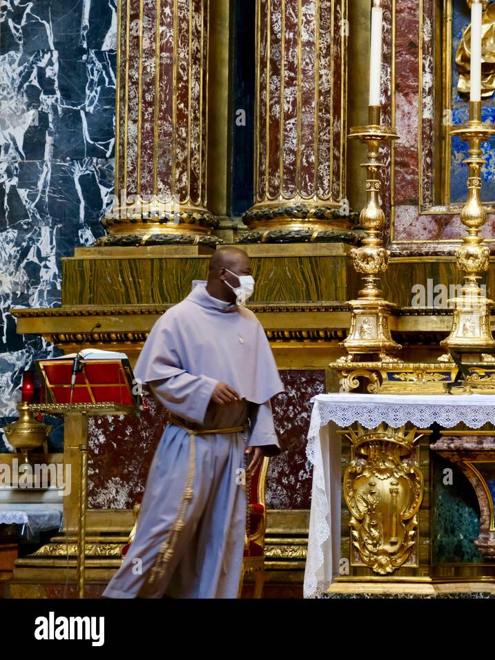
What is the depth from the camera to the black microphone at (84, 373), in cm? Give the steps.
Edges: (86, 348), (86, 404)
Actual span parallel to the image plane ~ 26.7 cm
Apparent span = 404 - 348 = 56 px
Focal length ~ 1480 px
Distance from the camera = focal length * actual span / apparent span = 1480 * 26.7 / 56 = 705.6 cm
